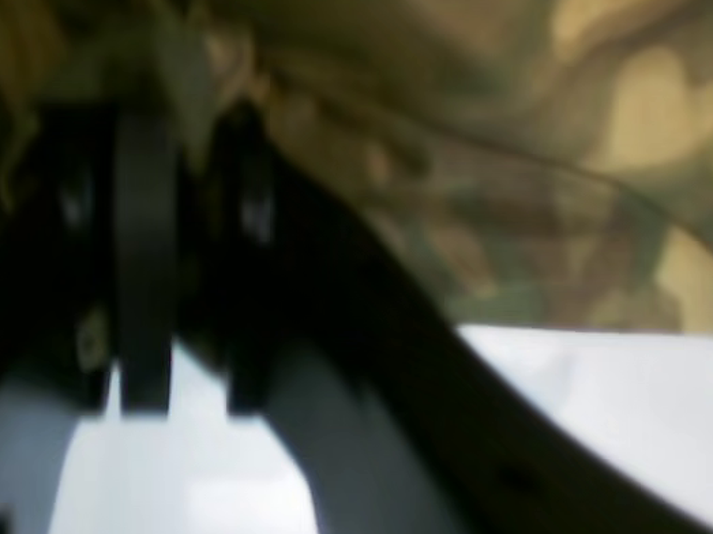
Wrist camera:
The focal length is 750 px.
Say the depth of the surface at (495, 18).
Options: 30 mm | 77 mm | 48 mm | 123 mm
123 mm
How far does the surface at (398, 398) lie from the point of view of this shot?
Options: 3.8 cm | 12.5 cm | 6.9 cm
6.9 cm
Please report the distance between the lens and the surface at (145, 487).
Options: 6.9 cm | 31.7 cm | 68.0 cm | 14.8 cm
14.8 cm
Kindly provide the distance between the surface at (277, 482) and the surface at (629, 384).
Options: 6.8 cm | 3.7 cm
6.8 cm
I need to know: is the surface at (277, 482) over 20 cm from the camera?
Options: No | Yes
No
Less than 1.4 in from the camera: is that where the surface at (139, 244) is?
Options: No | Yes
No
